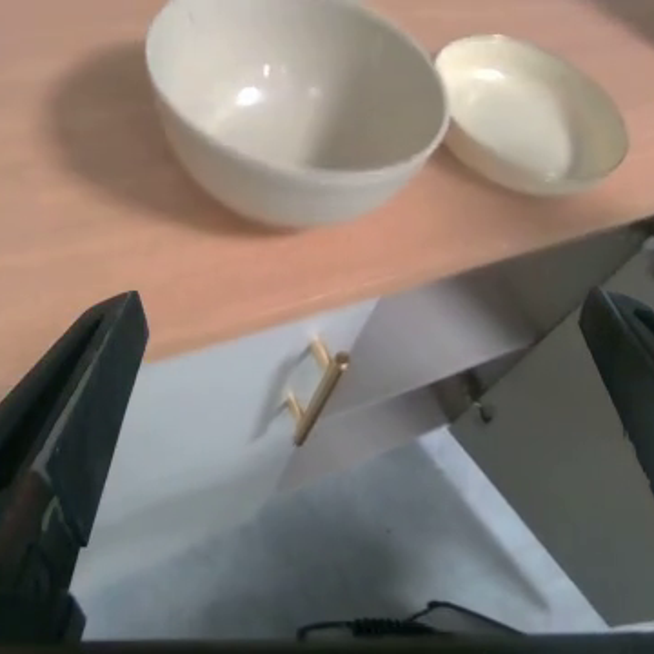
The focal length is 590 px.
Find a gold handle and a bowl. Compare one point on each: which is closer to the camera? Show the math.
Gold handle: at (307, 415), depth ~ 45.5 cm
Bowl: at (302, 99), depth ~ 33.9 cm
Depths: 33.9 < 45.5
Closer: bowl
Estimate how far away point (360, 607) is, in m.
0.96
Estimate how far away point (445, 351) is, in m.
0.77
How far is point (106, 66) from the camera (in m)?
0.34
